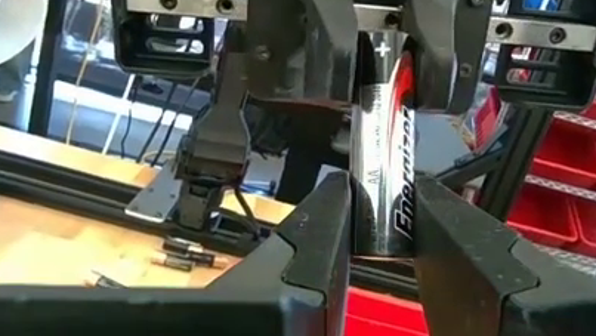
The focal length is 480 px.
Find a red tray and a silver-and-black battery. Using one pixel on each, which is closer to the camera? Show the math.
Red tray: pixel (540, 216), depth ≈ 241.8 cm
Silver-and-black battery: pixel (382, 117), depth ≈ 10.2 cm
Depths: 10.2 < 241.8
Closer to the camera: silver-and-black battery
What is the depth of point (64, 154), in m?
0.719
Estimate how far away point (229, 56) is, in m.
0.566
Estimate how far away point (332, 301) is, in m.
0.066
